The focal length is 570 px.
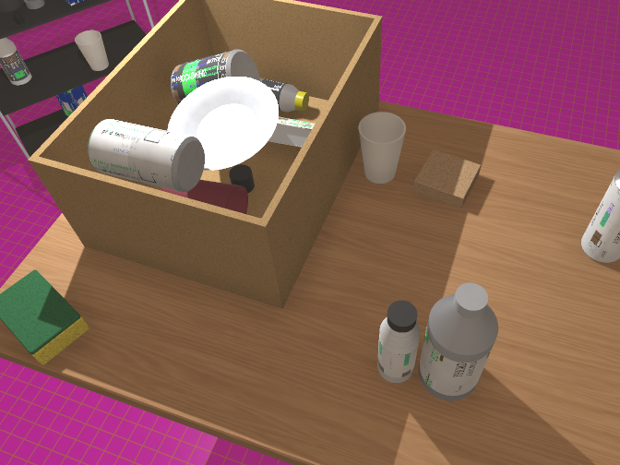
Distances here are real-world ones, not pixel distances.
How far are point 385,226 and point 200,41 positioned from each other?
432 mm

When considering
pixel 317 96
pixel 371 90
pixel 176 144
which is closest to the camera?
pixel 176 144

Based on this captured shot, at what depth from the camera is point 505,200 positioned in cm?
80.3

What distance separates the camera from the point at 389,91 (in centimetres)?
239.5

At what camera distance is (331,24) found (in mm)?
836

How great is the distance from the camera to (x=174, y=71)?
0.827 metres

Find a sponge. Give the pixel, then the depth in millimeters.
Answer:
[39, 316], 698 millimeters

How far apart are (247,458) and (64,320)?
978 mm

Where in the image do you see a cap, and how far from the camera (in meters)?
[242, 176], 0.820 meters

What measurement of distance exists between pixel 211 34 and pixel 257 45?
0.083m

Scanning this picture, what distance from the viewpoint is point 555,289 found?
2.331 ft

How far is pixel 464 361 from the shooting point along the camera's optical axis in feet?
1.806

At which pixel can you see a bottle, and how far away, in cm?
(399,342), 57.7 cm

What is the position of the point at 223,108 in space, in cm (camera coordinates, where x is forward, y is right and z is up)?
(76.3, -11.4, 16.5)

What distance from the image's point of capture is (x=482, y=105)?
2307mm

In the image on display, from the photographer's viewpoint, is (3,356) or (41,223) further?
(41,223)

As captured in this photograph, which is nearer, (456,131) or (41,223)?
(456,131)

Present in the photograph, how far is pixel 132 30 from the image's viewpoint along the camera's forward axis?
1972 mm

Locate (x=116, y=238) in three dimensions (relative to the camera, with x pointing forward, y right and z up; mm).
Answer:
(743, -248, -8)

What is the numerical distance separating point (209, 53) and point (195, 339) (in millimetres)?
503

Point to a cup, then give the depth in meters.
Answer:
[381, 153], 0.778 meters
